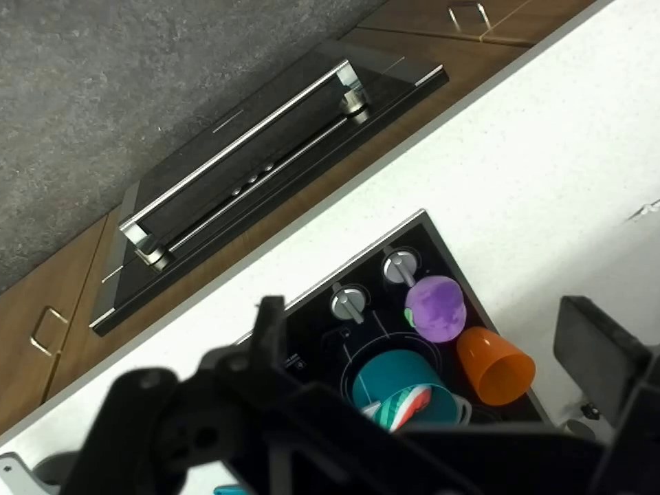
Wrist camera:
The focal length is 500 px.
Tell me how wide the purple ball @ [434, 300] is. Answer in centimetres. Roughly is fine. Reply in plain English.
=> In reality, the purple ball @ [434, 300] is 6 centimetres wide.
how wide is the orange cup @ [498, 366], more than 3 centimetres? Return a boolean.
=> true
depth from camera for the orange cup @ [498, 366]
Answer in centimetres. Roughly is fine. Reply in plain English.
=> The z-distance from the camera to the orange cup @ [498, 366] is 62 centimetres.
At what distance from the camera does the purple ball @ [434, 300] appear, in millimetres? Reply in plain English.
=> Seen from the camera, the purple ball @ [434, 300] lies at a depth of 552 millimetres.
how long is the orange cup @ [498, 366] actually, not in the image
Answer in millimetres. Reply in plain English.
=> Taking its longest dimension, the orange cup @ [498, 366] measures about 101 millimetres.
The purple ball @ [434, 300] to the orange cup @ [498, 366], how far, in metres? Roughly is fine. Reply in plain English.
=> The estimated distance from the orange cup @ [498, 366] to the purple ball @ [434, 300] is 0.14 metres.
